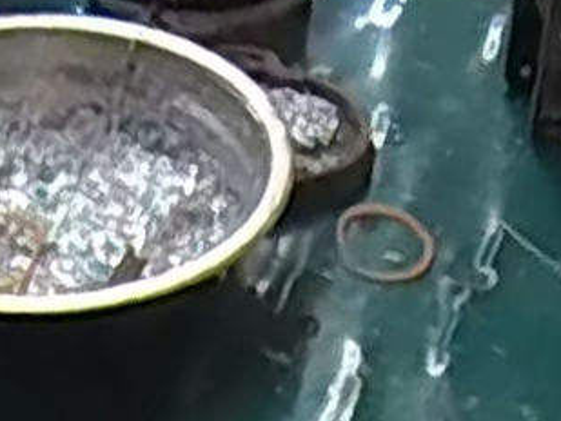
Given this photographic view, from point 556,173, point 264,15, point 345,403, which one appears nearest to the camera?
point 345,403

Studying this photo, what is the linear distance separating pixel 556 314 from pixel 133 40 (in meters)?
0.15

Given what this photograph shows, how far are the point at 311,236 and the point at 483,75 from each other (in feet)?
0.36

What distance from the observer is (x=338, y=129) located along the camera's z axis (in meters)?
0.45

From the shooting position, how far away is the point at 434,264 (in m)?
0.40

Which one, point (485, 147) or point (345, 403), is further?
point (485, 147)

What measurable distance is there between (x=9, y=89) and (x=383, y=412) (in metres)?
0.16

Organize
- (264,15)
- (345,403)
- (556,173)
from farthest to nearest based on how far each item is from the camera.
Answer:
(264,15), (556,173), (345,403)

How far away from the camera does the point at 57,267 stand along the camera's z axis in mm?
373

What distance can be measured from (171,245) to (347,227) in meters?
0.06

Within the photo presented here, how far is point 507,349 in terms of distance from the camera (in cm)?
37.0

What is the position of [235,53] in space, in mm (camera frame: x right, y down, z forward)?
(-16, -56, 499)

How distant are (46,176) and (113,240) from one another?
0.05 m

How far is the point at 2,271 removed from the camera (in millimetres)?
376

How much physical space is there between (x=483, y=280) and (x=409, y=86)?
0.352 feet

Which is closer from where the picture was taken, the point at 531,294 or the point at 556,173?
the point at 531,294

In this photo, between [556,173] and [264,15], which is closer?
[556,173]

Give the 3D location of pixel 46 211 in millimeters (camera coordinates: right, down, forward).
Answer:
(-66, 0, 397)

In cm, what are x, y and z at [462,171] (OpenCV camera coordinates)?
(5.7, -1.2, 44.1)

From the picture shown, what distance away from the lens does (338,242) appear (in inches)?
16.05

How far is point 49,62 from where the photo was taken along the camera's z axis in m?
0.43

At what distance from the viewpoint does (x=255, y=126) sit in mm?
401

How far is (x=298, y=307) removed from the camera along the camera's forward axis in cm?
38.8
